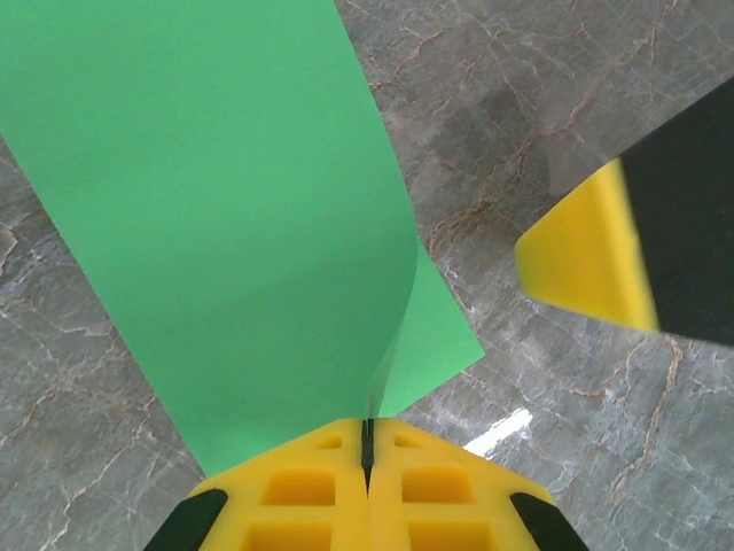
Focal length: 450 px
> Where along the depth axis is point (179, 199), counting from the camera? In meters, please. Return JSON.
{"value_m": 0.14}
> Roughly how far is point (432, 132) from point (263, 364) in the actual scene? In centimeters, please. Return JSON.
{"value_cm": 10}
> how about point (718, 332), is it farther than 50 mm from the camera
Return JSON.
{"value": true}
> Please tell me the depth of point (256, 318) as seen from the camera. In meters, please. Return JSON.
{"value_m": 0.14}
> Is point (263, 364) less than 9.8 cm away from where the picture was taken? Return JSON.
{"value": false}
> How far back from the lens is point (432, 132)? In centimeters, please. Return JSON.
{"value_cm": 16}
